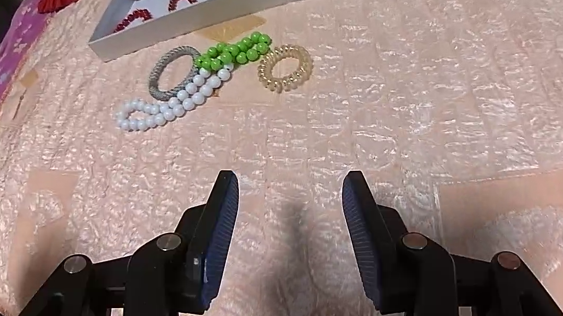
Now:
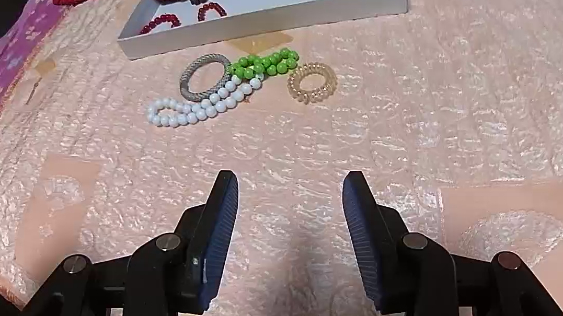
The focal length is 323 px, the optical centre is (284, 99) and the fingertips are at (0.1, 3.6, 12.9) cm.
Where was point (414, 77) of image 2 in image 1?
[401, 52]
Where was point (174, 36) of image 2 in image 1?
[143, 31]
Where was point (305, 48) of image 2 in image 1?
[277, 29]
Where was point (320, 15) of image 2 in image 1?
out of view
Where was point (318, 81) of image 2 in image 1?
[291, 65]
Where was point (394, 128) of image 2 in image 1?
[380, 114]
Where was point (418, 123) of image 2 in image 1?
[408, 106]
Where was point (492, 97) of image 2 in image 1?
[494, 69]
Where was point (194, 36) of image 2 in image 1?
[163, 29]
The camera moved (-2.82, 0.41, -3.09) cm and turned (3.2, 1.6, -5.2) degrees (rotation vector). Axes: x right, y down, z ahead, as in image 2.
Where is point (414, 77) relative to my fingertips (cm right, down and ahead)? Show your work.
Match in image 1: (401, 52)
Lens distortion: too large to triangulate
Estimated depth ~ 25.2 cm
Right of the camera ~ 10.7 cm
Down from the camera ~ -1.8 cm
Offset = (right, down, depth) - fingertips = (10.7, -1.8, 25.2) - (0.1, 3.6, 12.9) = (10.6, -5.4, 12.3) cm
Would the fingertips close on that exact spot? no
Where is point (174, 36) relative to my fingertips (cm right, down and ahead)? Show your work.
Match in image 1: (143, 31)
Lens distortion: too large to triangulate
Estimated depth ~ 33.9 cm
Right of the camera ~ -12.2 cm
Down from the camera ~ -7.0 cm
Offset = (right, down, depth) - fingertips = (-12.2, -7.0, 33.9) - (0.1, 3.6, 12.9) = (-12.3, -10.6, 21.0) cm
Would the fingertips close on that exact spot? no
